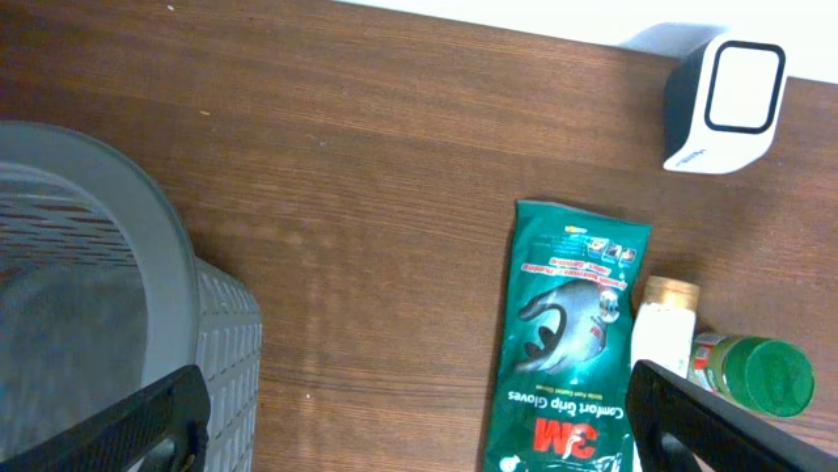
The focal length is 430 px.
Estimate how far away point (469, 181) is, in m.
0.461
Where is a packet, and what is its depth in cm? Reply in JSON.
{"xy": [559, 430], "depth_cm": 40.4}
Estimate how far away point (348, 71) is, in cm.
46.9
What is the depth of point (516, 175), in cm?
46.6
